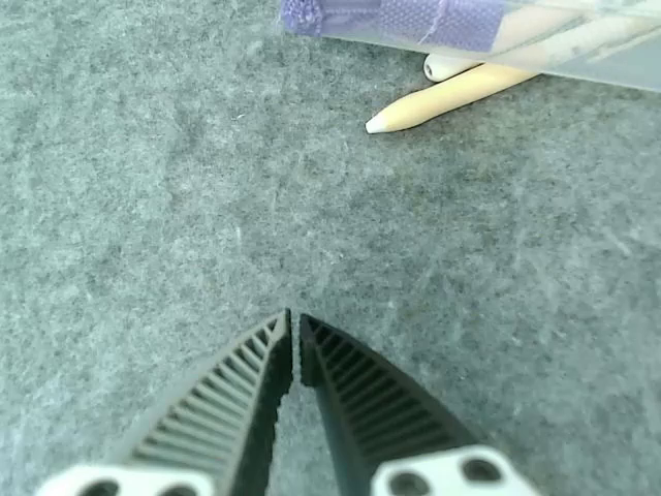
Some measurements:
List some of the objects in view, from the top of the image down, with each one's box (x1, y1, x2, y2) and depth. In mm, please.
1. yellow stylus pen: [366, 16, 659, 133], 168 mm
2. white cylindrical stick: [423, 54, 479, 82], 170 mm

